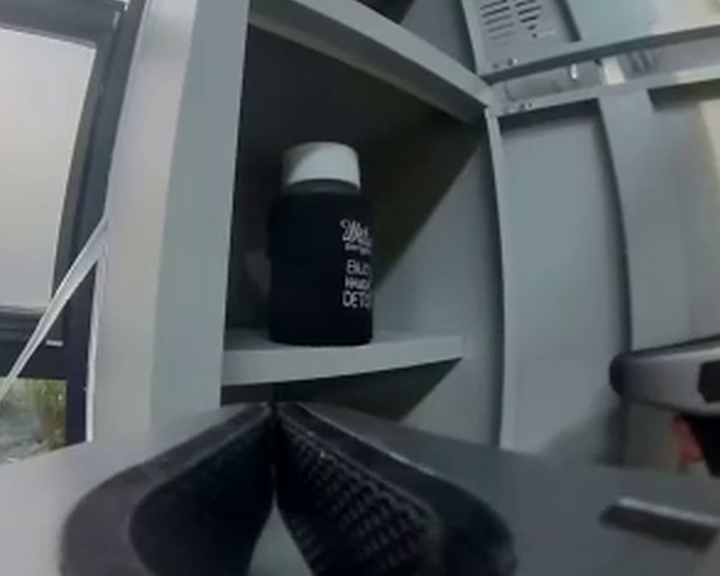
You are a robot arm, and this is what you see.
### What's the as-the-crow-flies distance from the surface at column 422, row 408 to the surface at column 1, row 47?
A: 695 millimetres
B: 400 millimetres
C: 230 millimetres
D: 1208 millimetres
D

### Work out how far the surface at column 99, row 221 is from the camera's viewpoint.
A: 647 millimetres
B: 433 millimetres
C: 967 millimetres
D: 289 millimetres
A

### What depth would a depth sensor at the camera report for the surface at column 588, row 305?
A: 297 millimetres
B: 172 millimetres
A

